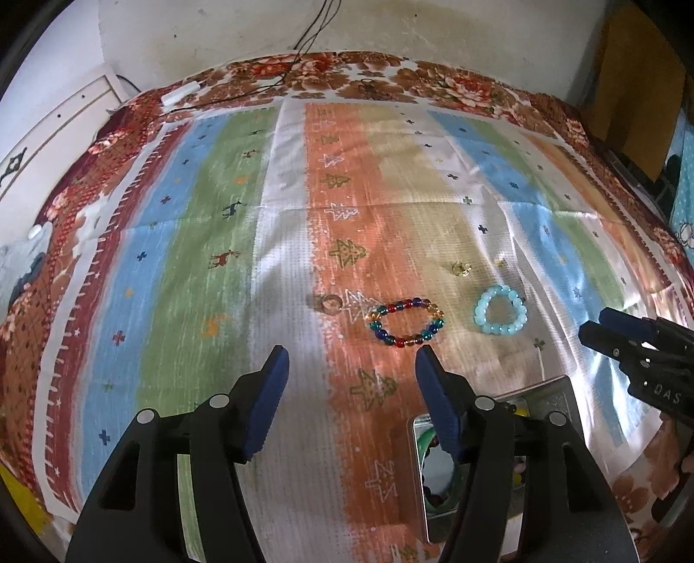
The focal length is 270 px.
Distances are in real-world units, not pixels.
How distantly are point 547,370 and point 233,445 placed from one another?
0.289 meters

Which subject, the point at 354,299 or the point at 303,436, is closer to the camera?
the point at 303,436

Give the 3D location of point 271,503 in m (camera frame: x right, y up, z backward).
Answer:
(-0.060, -0.165, -0.145)

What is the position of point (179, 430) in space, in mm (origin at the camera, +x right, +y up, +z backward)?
(-55, -46, -62)

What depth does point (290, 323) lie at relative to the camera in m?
0.234

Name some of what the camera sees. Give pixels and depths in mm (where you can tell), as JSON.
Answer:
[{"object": "multicolour bead bracelet", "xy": [407, 323]}, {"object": "white block", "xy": [180, 92], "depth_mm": 567}, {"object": "ring", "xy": [329, 302]}, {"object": "floral bedspread", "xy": [391, 74], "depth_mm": 654}, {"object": "striped cloth", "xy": [182, 267], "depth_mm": 258}, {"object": "light blue bead bracelet", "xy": [500, 316]}]

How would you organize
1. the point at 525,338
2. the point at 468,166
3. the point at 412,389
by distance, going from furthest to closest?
the point at 468,166
the point at 525,338
the point at 412,389

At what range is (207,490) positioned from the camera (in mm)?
41

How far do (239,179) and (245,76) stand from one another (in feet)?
2.020

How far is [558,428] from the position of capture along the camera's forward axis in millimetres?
56

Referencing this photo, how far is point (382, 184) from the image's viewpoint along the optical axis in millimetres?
361

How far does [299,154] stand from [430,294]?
310 mm

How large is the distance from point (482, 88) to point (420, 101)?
314 millimetres

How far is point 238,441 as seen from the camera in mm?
62

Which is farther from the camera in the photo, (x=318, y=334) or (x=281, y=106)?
(x=281, y=106)

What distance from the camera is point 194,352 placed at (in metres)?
0.208

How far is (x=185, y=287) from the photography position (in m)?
0.245

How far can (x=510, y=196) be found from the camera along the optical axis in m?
0.374
